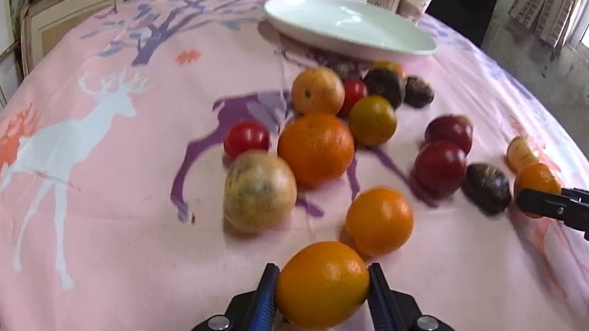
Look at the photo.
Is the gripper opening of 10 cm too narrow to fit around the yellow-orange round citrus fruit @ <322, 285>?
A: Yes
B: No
B
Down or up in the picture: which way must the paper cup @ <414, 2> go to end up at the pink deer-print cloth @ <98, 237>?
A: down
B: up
A
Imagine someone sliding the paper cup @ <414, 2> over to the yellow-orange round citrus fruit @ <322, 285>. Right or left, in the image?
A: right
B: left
B
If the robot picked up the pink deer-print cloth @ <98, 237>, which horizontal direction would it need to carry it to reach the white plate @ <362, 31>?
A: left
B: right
B
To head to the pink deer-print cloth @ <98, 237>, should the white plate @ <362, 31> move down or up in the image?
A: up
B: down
B
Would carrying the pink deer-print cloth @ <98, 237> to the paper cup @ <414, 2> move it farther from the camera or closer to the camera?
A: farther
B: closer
A
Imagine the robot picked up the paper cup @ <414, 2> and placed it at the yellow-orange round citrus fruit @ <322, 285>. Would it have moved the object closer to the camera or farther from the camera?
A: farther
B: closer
B
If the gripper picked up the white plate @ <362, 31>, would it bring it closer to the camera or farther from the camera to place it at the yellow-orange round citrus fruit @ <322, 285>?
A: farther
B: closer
B
